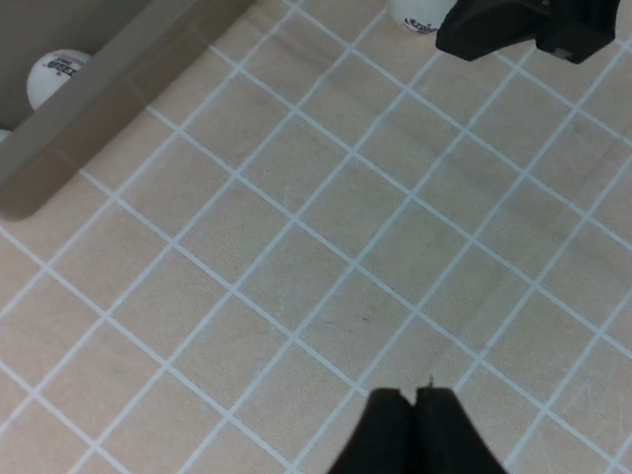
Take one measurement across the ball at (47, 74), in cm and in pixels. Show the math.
True size ≈ 2.9 cm
Edges: (27, 93), (75, 50)
Size in pixels = √((75 − 27)² + (93 − 50)²) = 64 px
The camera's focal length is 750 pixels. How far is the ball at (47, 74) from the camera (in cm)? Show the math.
Distance from the camera = focal length × true size / size in pixels = 750 × 2.9 / 64 = 34.0 cm
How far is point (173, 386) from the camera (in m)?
0.35
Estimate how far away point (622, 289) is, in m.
0.38
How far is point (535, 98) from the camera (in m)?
0.40
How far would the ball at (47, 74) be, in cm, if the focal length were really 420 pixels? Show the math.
Distance from the camera = focal length × true size / size in pixels = 420 × 2.9 / 64 = 19.0 cm
